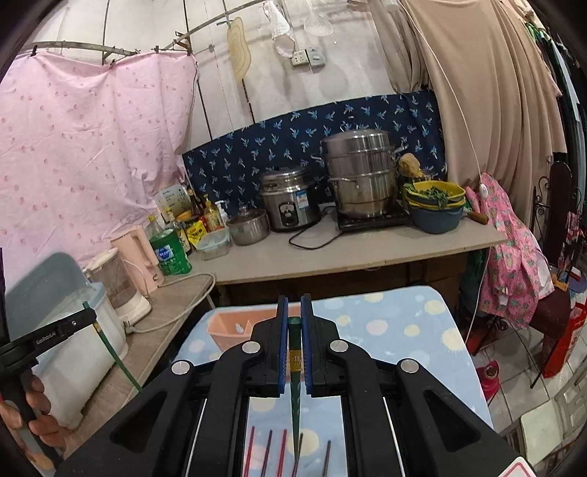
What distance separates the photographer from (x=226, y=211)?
1.320 meters

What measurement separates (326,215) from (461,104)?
0.906 metres

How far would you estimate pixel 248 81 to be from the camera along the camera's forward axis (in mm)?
1022

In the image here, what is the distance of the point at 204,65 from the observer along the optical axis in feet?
3.200

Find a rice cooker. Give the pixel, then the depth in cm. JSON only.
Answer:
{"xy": [289, 205], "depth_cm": 92.4}

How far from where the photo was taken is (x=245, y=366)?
0.068 meters

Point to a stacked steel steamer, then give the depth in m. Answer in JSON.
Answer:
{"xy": [361, 172], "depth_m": 0.735}

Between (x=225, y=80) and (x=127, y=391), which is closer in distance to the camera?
(x=127, y=391)

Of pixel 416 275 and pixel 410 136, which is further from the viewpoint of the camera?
pixel 410 136

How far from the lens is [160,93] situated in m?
0.835

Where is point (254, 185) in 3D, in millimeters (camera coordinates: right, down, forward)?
(-223, -342, 1221)

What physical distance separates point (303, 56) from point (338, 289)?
117.3 centimetres

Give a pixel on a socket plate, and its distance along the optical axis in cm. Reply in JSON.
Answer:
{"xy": [303, 58], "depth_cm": 90.2}

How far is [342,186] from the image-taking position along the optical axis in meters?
0.799

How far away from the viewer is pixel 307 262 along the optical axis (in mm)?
738

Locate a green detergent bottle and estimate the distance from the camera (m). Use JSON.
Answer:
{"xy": [169, 252], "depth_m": 0.784}

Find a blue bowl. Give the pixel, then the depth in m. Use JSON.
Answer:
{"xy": [434, 217], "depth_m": 0.654}

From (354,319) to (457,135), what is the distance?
3.169 feet

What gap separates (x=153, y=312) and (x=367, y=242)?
0.750 meters

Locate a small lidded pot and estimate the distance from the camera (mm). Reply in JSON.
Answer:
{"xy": [247, 226], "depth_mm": 943}

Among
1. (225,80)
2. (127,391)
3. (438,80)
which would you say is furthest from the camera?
(225,80)

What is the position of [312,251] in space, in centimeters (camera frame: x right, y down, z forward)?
(6.2, 1.7, 79.5)

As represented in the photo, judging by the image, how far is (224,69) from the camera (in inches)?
38.94
